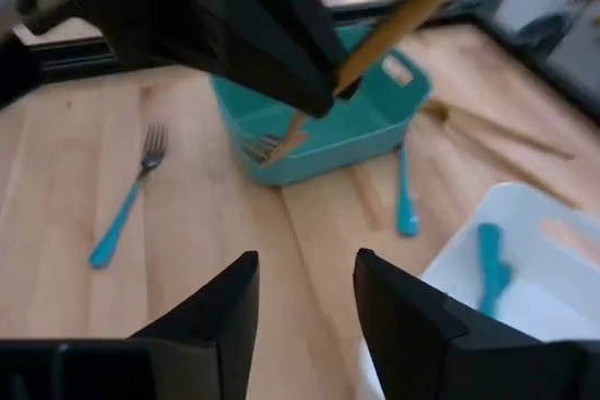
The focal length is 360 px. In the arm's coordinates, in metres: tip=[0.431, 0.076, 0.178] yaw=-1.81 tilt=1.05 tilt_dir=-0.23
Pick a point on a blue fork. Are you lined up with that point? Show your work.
Blue fork: at (128, 206)
Where the gripper would land, going straight down: (298, 397)
Error right in the image ≈ -0.162 m
Error up in the image ≈ 0.168 m
Image right, in the arm's axes = (cos(yaw), sin(yaw)) = (cos(-1.81), sin(-1.81)) = (-0.237, -0.972)
Image up, in the arm's axes = (-sin(yaw), cos(yaw)) = (0.972, -0.237)
Move = error right × image right + error up × image up = -0.162 × (-0.237, -0.972) + 0.168 × (0.972, -0.237) = (0.202, 0.118) m
New position = tip + move = (0.431, 0.076) + (0.202, 0.118) = (0.633, 0.194) m
Length of the move = √(0.202² + 0.118²) = 0.234 m
Lined up (within 0.02 m)? 0.234 ≥ 0.02, so no
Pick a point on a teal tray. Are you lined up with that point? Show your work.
Teal tray: at (369, 117)
Where the gripper would land, going straight down: (298, 397)
Error right in the image ≈ 0.097 m
Error up in the image ≈ 0.300 m
Image right, in the arm's axes = (cos(yaw), sin(yaw)) = (cos(-1.81), sin(-1.81)) = (-0.237, -0.972)
Image up, in the arm's axes = (-sin(yaw), cos(yaw)) = (0.972, -0.237)
Move = error right × image right + error up × image up = 0.097 × (-0.237, -0.972) + 0.300 × (0.972, -0.237) = (0.269, -0.165) m
New position = tip + move = (0.431, 0.076) + (0.269, -0.165) = (0.700, -0.089) m
Length of the move = √(0.269² + (-0.165)²) = 0.316 m
Lined up (within 0.02 m)? 0.316 ≥ 0.02, so no
